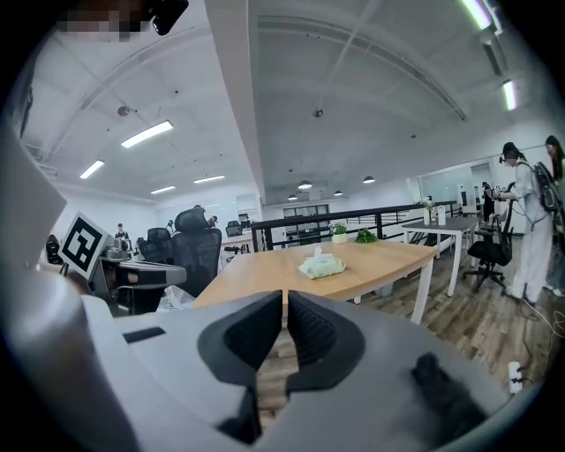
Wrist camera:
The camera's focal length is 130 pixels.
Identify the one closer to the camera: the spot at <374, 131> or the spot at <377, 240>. the spot at <377, 240>
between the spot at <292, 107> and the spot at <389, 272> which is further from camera the spot at <292, 107>
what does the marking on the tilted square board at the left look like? it's a blocky black and white square marker, like a printed tag.
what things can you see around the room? there's a wooden-topped table with a soft pack on it, green plants, black office chairs, a grey table, a railing, ceiling lights and a few people.
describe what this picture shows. it's a wide fisheye view from a gripper with black fingers, looking across a bright open office with a light wood table in front and people standing off to the right.
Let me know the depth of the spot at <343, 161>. 505 cm
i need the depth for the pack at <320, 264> 51 cm
